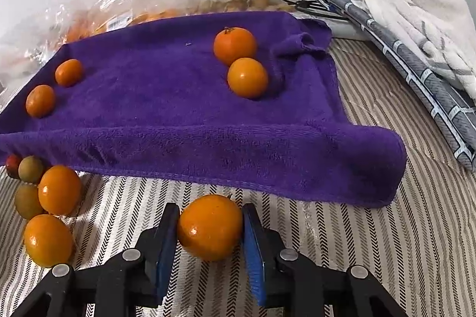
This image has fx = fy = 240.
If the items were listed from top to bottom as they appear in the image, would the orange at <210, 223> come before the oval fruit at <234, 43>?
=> no
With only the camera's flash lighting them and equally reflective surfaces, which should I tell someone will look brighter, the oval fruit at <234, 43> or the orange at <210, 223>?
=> the orange
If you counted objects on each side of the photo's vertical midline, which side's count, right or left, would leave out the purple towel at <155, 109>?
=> right
